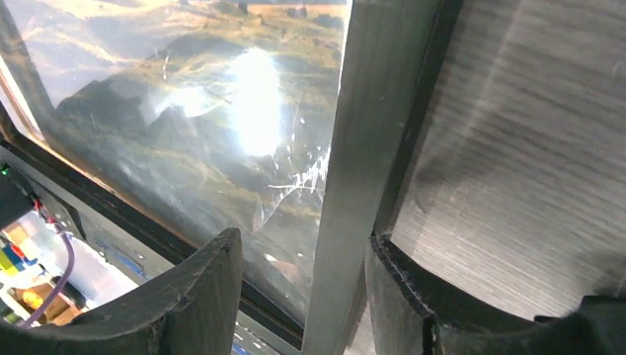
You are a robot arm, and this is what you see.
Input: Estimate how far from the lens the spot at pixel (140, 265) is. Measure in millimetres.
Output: Roughly 429 millimetres.
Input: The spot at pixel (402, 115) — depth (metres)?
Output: About 0.120 metres.
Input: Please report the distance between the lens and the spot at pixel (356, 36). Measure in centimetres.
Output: Estimated at 11.3 centimetres.
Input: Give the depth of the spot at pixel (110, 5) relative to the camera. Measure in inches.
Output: 7.1 inches.
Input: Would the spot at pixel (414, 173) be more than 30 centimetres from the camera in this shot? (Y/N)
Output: N
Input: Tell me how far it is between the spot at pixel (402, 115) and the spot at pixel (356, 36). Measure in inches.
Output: About 1.0 inches, straight-line.
